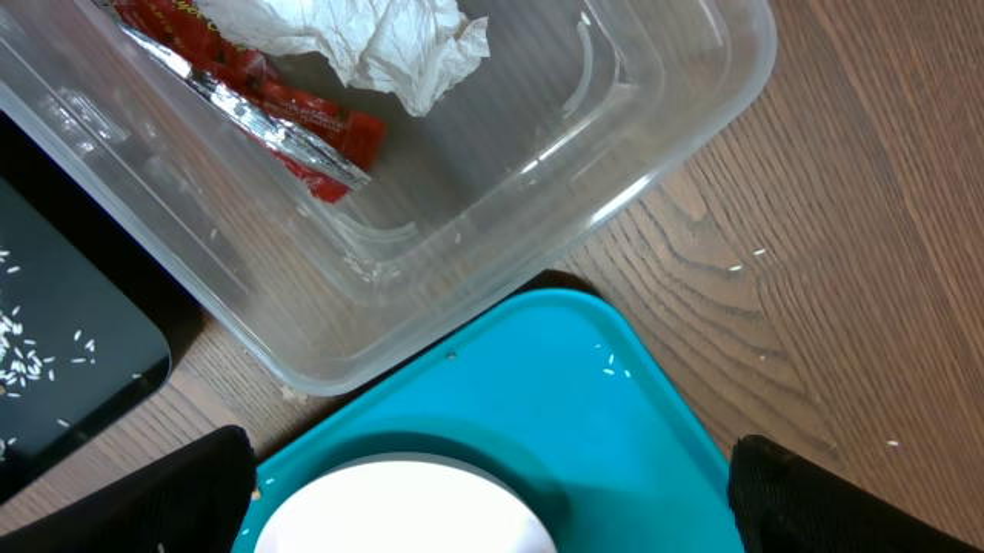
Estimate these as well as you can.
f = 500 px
| lateral correction for the teal tray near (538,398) | Right. |
| approach-axis distance from the gripper tips to the teal tray | 15.7 cm. |
